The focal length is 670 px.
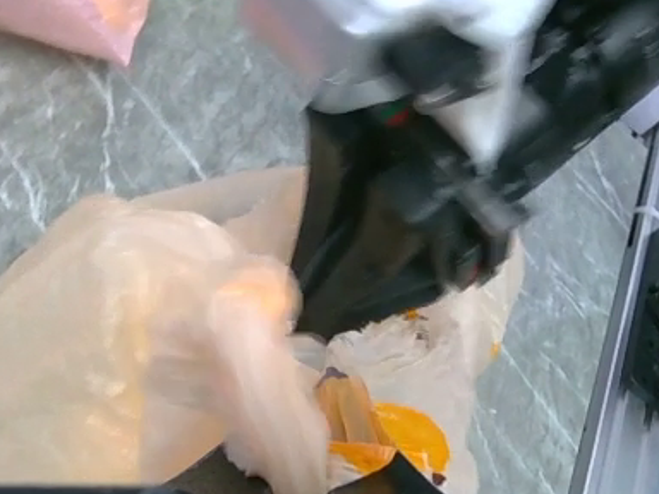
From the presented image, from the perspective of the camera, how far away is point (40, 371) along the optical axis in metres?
0.244

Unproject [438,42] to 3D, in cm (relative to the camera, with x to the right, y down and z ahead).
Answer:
(2.5, -4.7, 15.7)

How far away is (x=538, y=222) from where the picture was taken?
0.571 meters

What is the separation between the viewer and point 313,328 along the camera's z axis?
0.266 meters

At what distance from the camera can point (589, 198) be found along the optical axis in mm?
628

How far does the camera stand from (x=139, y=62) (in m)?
0.462

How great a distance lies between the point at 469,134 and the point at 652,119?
0.677 metres

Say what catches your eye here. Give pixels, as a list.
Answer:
- bag (254, 379)

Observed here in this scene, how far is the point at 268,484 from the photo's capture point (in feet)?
0.264

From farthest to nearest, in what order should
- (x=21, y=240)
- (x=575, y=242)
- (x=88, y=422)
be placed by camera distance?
(x=575, y=242), (x=21, y=240), (x=88, y=422)

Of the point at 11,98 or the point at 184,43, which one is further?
the point at 184,43

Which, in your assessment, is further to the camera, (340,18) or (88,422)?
(88,422)

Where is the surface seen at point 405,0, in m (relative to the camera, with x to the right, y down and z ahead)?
(0.016, -0.053, 0.147)

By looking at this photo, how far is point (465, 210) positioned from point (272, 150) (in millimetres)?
291

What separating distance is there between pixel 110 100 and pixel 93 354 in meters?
0.240

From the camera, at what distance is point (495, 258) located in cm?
25.1

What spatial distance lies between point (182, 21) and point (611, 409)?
42.9 cm

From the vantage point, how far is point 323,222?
240 millimetres
